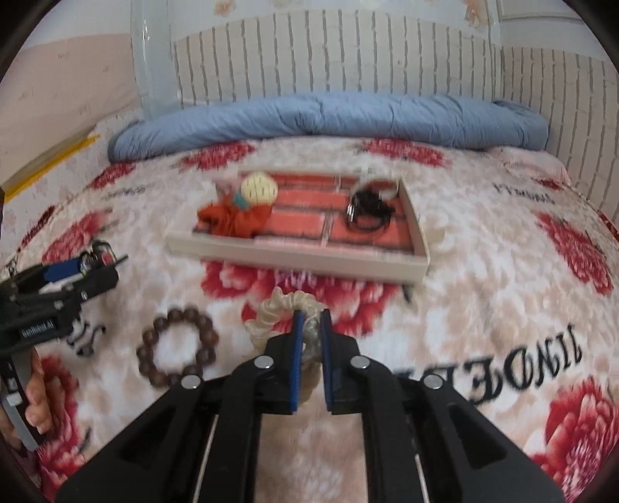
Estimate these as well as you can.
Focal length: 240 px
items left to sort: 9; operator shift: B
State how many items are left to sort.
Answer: 9 items
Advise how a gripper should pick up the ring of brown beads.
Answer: Pinch one side gently, then lift slowly.
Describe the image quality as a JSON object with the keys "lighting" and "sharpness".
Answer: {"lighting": "soft and fairly even", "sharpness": "slightly soft"}
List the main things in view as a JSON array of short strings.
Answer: ["compartment box", "orange-red scrunchie", "black hair tie", "brown bead bracelet", "cream scrunchie", "floral blanket", "rolled blue bedding", "black gripper", "hand"]
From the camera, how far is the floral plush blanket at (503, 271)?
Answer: 24.2 cm
